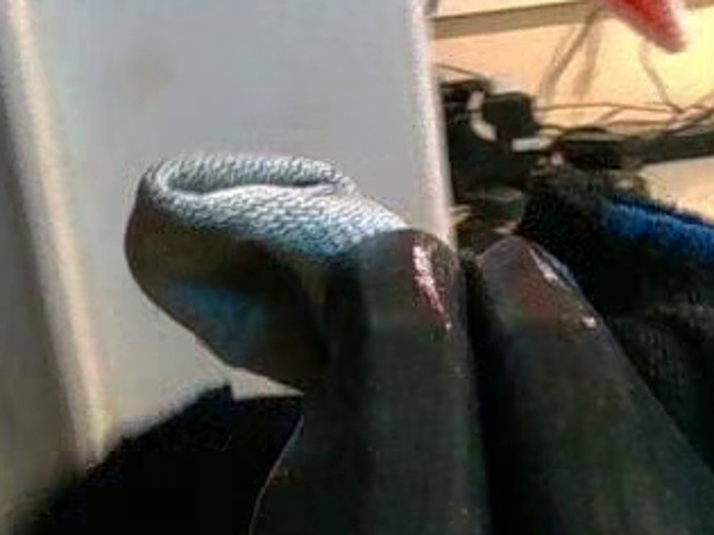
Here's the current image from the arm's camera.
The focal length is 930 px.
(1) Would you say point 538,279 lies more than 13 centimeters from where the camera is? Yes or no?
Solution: No
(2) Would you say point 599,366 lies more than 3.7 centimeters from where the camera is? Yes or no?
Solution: Yes
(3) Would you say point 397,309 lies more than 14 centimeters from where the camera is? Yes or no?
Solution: No
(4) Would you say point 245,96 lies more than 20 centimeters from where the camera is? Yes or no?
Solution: Yes
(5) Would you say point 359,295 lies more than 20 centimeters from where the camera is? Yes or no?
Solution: No
